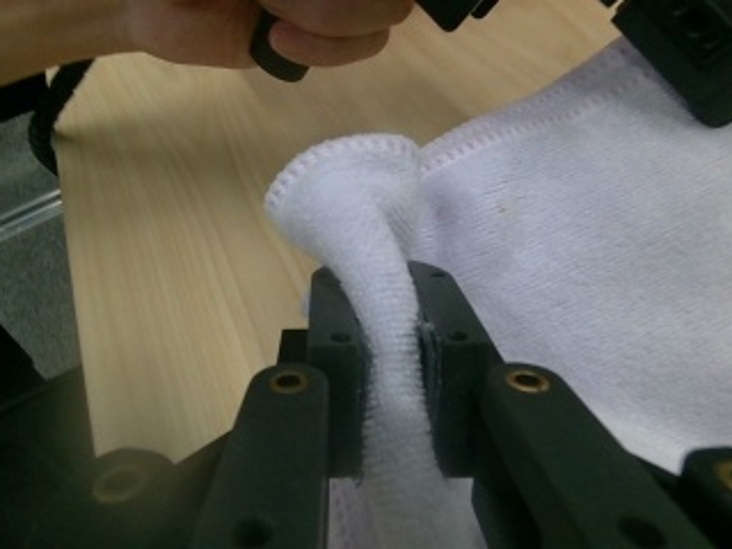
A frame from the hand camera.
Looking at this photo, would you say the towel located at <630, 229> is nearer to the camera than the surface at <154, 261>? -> Yes.
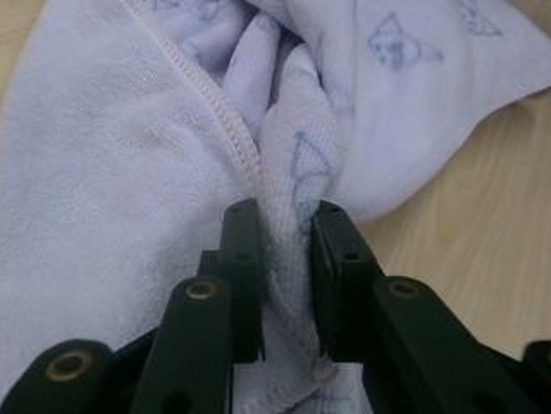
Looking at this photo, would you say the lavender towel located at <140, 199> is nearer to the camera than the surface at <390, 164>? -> Yes.
